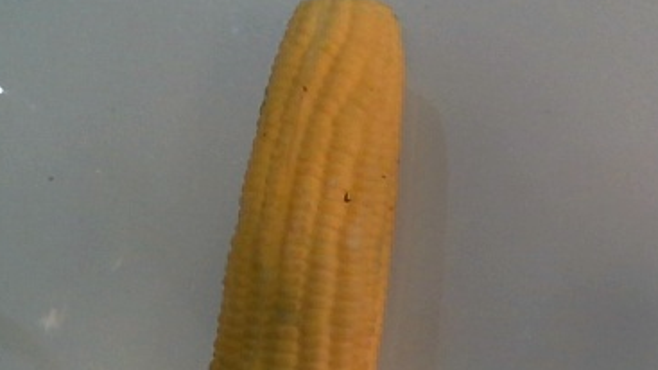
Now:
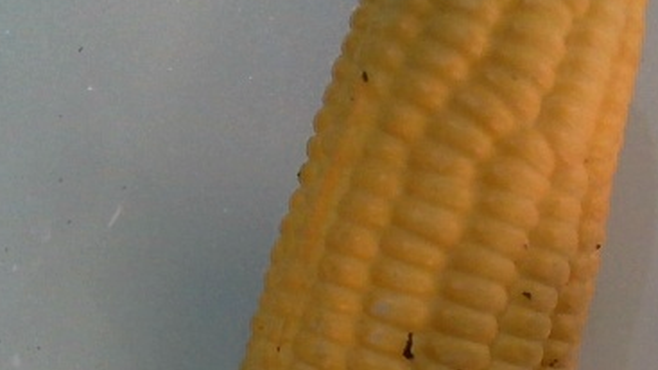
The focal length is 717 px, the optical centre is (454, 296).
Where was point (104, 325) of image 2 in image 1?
[162, 253]
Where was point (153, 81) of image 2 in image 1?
[175, 123]
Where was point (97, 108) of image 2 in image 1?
[147, 142]
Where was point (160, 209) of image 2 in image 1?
[186, 187]
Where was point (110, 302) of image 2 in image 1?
[164, 240]
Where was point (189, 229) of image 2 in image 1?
[202, 194]
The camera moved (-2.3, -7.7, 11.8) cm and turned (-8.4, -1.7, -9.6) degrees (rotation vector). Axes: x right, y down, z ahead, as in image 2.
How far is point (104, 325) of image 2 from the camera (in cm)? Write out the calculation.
Match in image 1: (162, 253)
Lens distortion: small
With the camera's turn undone = (162, 253) rotated by (8.4, 1.7, 9.6) degrees = (200, 100)
Disparity in y = 100 − 325 = -225 px
Pixels from centre = 100 − 296 = -196 px
Depth = (focal length × move down − pixels from centre × move ahead) ÷ disparity = (717 × (-7.7) − (-196) × 11.8) ÷ (-225) = (-5520.9 − (-2312.8)) ÷ (-225) = -3208.1 ÷ (-225) = 14.3 cm
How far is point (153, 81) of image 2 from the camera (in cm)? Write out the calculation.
Match in image 1: (175, 123)
Lens distortion: small
With the camera's turn undone = (175, 123) rotated by (8.4, 1.7, 9.6) degrees = (228, -35)
Disparity in y = -35 − 81 = -116 px
Pixels from centre = -35 − 296 = -331 px
Depth = (focal length × move down − pixels from centre × move ahead) ÷ disparity = (717 × (-7.7) − (-331) × 11.8) ÷ (-116) = (-5520.9 − (-3905.8)) ÷ (-116) = -1615.1 ÷ (-116) = 13.9 cm
